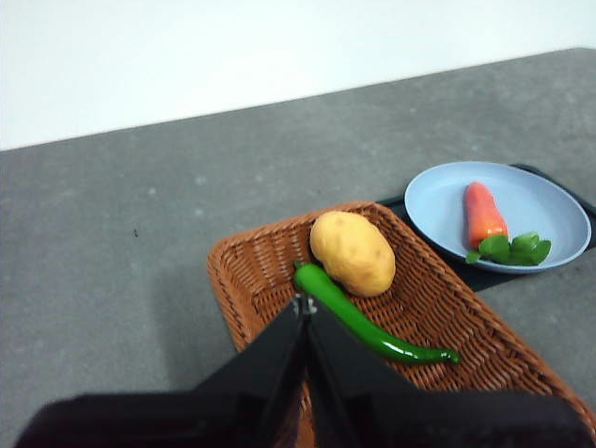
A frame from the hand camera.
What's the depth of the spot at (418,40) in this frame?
Around 32.9 inches.
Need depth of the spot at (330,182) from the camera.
Around 23.4 inches.
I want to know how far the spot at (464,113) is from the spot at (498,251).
Around 15.5 inches.
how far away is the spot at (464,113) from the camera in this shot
Around 29.4 inches.
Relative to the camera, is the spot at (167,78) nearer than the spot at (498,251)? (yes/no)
No.
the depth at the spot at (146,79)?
Around 27.2 inches.
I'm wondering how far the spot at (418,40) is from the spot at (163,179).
Around 22.4 inches.
